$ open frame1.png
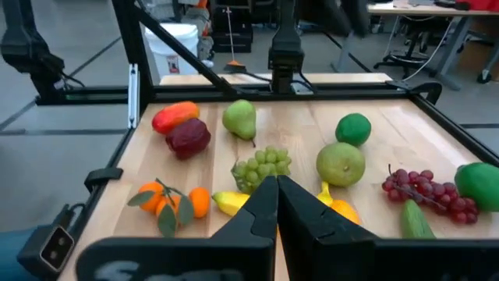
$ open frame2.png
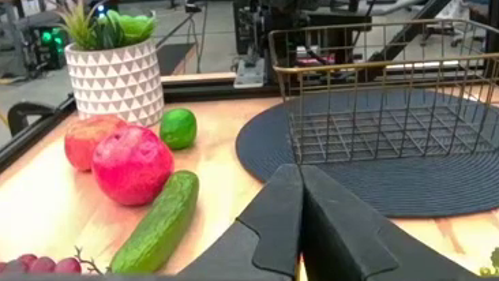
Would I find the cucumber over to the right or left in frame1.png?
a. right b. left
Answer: a
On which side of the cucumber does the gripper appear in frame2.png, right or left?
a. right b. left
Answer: a
